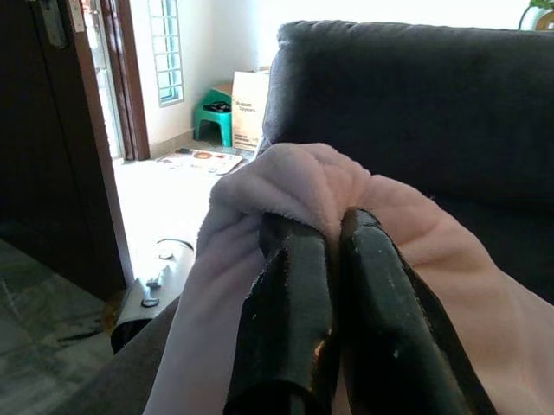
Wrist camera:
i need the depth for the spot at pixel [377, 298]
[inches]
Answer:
The spot at pixel [377, 298] sits about 2.4 in away.
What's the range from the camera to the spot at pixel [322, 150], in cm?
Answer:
Depth: 10.1 cm.
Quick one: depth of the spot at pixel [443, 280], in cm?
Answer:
About 10.3 cm.
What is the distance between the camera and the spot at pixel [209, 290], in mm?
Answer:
The spot at pixel [209, 290] sits about 109 mm away.
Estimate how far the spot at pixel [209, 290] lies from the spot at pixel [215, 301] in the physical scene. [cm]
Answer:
Best guess: 0.4 cm.
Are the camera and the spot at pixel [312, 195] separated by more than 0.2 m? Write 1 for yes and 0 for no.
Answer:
0
